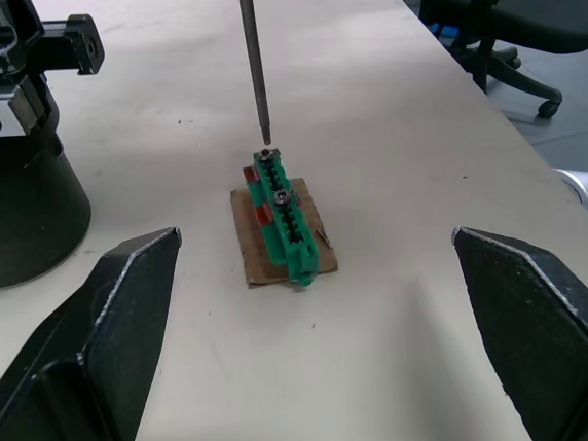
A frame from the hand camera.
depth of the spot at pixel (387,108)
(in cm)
18.8
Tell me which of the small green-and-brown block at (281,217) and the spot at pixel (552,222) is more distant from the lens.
spot at pixel (552,222)
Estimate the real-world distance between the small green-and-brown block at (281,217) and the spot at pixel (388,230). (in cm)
4.0
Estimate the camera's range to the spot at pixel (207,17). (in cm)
25.3
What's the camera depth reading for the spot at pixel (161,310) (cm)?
8.9
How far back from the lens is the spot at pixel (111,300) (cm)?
6.5
